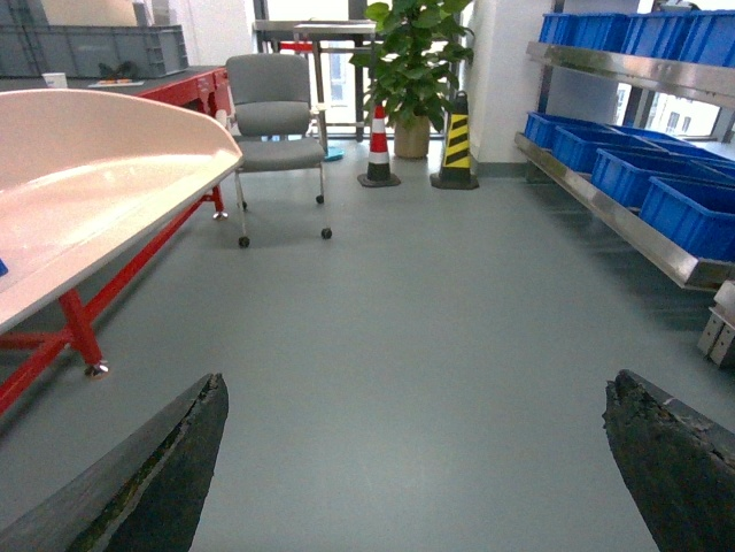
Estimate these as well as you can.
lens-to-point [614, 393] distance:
0.10 meters
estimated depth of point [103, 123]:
0.37 meters
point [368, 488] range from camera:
1.22 meters
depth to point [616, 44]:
2.05 meters
